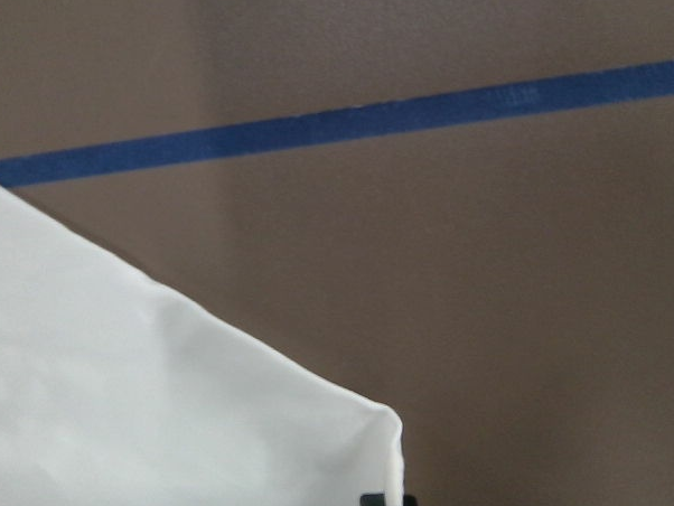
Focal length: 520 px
Estimate the distance from the camera to the surface at column 367, row 7. In centimetres, please.
about 16.0 centimetres

The surface at column 440, row 498 closer than 6.7 centimetres to the lens?
no

Is distance camera to the surface at column 562, row 63 smaller than 26 centimetres?
yes

Camera distance of the surface at column 544, row 170? In centimetres, please.
about 15.7 centimetres

What depth would a depth sensor at the camera report for the surface at column 206, row 469? In centimetres, please.
about 17.5 centimetres

Please tell me the depth of the surface at column 240, row 468 as seen from the camera. In centimetres, please.
about 17.4 centimetres

Kindly provide the distance between the surface at column 240, row 468 and the surface at column 440, row 498. In centimetres, please.
about 6.6 centimetres

What is the true 3D distance from the surface at column 544, row 170 to the surface at column 367, row 7? In centimetres, please.
about 7.4 centimetres

